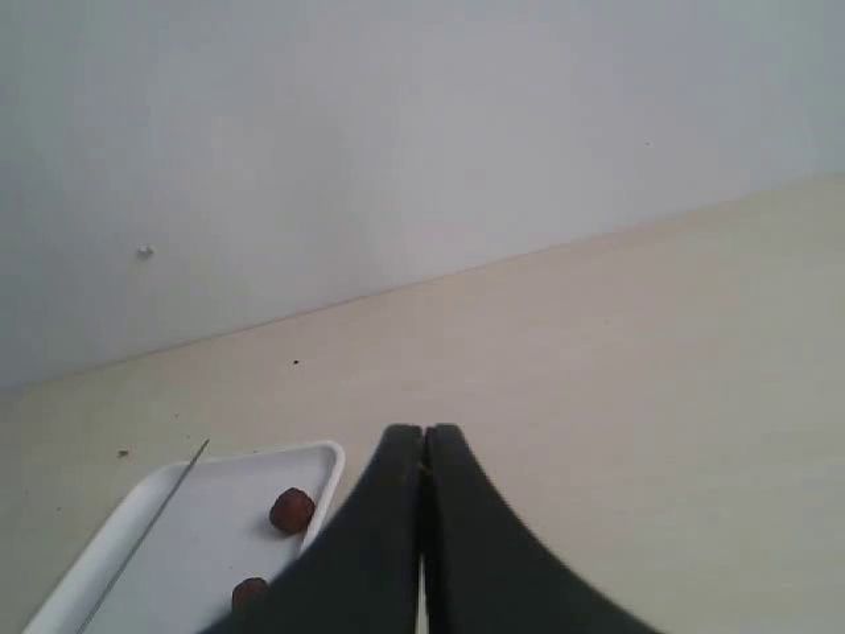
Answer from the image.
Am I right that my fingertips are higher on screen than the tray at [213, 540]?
yes
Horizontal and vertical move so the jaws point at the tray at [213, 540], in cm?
13.7 to the left, 24.3 down
